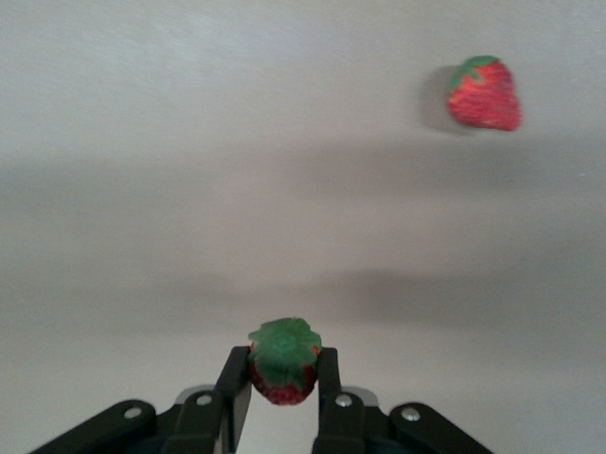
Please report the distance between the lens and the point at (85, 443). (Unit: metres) I'd say 0.099 metres.
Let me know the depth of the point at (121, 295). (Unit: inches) I'd estimate 10.3 inches.
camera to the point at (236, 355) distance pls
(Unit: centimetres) Depth: 15.0 centimetres.
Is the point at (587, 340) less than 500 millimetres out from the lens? Yes
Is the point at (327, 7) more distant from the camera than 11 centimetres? Yes
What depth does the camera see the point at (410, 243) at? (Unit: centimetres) The depth is 23.2 centimetres.
